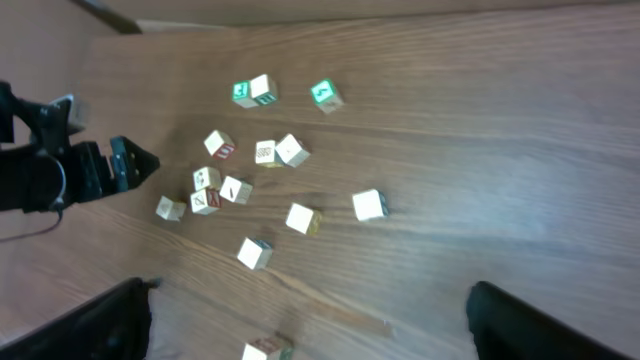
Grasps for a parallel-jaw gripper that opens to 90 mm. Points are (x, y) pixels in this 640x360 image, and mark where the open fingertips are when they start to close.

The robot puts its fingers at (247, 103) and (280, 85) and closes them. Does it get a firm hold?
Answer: No

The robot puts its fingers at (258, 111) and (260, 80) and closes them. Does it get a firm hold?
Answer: Yes

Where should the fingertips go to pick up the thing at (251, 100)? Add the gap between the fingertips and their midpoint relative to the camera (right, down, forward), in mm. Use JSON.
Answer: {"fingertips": [[240, 108], [273, 76]], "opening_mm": 75, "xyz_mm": [-96, -136, 513]}

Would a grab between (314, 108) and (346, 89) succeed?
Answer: Yes

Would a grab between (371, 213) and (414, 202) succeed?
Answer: No

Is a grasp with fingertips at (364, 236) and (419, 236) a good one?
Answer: No

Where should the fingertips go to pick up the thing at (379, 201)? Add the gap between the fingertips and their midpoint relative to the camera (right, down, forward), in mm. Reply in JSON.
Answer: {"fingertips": [[353, 213], [394, 202]], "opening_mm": 52, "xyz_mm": [68, 35, 389]}

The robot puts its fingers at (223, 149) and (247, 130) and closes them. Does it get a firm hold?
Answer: No

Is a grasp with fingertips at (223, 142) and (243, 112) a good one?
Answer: No

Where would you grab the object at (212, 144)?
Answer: [[218, 165], [237, 135]]

